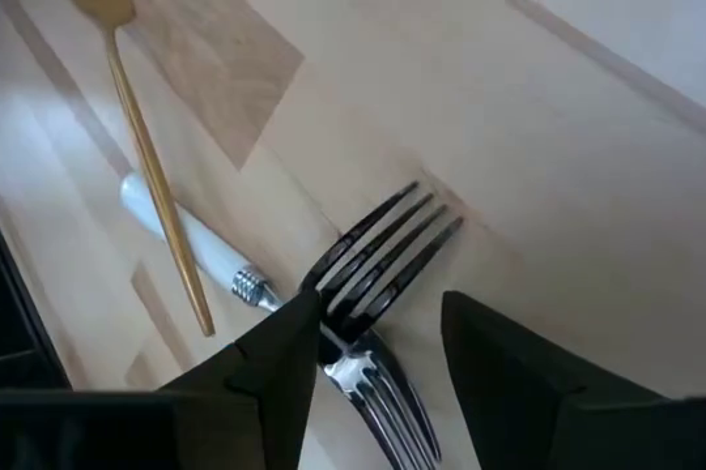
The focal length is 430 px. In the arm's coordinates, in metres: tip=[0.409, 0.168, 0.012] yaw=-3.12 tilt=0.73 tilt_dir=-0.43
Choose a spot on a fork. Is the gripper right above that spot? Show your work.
Fork: pixel (358, 364)
Where the gripper would land: (383, 308)
Offset right in the image ≈ -0.006 m
Offset up in the image ≈ -0.016 m
Image right, in the arm's axes = (cos(yaw), sin(yaw)) = (cos(-3.12), sin(-3.12)) = (-1.000, -0.022)
Image up, in the arm's axes = (-sin(yaw), cos(yaw)) = (0.022, -1.000)
Move = offset right × image right + offset up × image up = -0.006 × (-1.000, -0.022) + (-0.016) × (0.022, -1.000) = (0.006, 0.016) m
New position = tip + move = (0.409, 0.168) + (0.006, 0.016) = (0.415, 0.184) m
Distance to move = √(0.006² + 0.016²) = 0.017 m
Lined up (within 0.02 m)? 0.017 < 0.02, so yes
